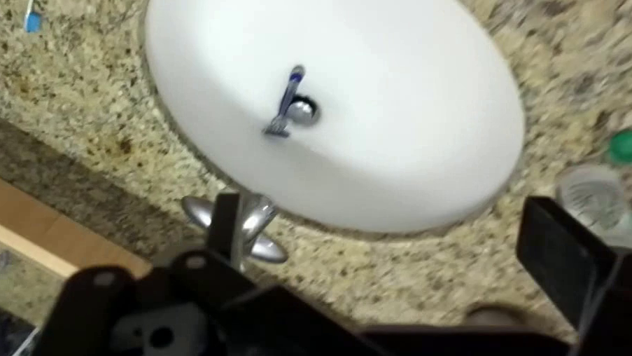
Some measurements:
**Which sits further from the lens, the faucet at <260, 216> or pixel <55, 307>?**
The faucet at <260, 216>.

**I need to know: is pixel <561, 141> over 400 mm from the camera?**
Yes.

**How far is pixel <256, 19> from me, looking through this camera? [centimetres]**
48.8 cm.

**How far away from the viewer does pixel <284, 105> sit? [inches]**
21.4 in.

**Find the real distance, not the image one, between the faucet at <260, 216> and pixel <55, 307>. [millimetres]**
458 mm.

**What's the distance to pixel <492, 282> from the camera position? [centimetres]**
62.9 cm.

